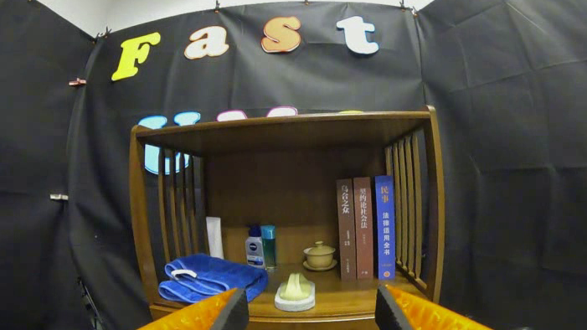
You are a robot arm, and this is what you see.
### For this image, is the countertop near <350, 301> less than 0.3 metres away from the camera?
no

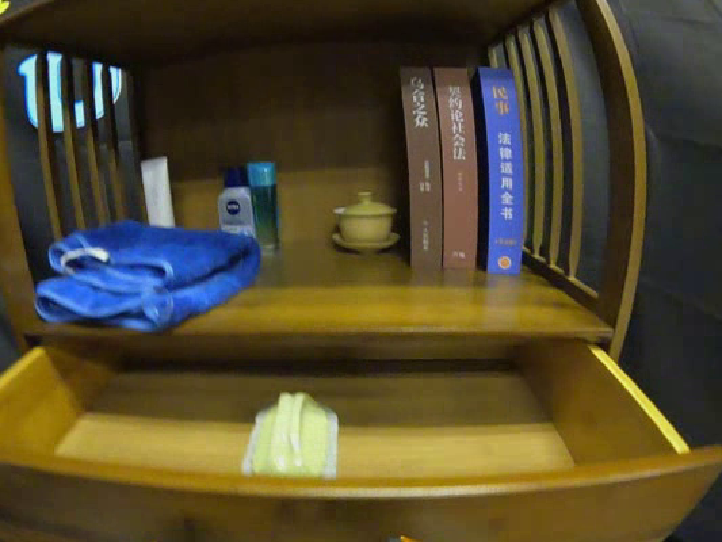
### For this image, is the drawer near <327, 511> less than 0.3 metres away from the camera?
yes

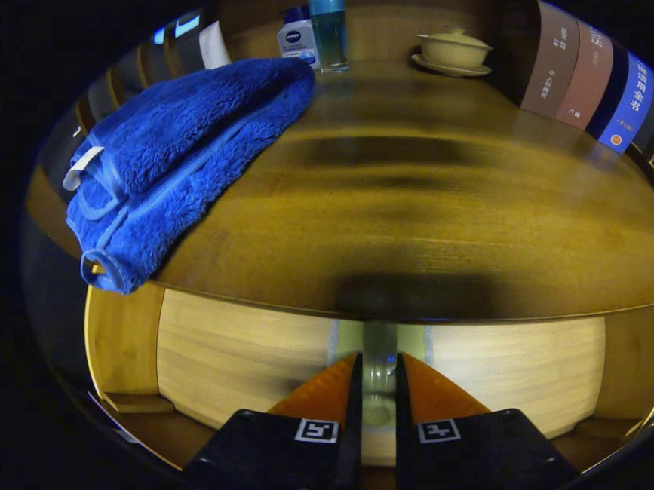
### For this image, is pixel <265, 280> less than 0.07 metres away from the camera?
no

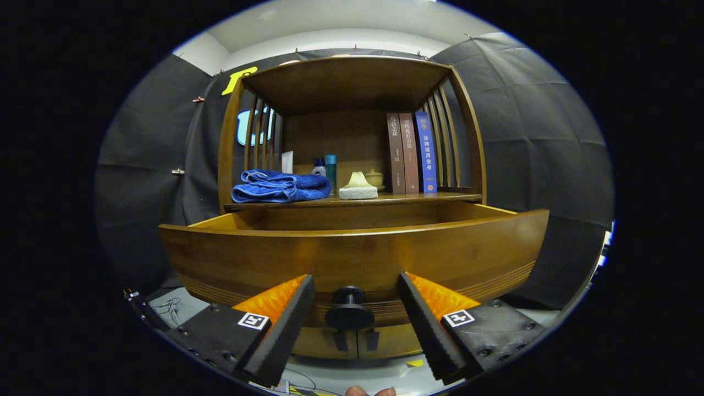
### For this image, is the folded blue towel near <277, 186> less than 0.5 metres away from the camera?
yes

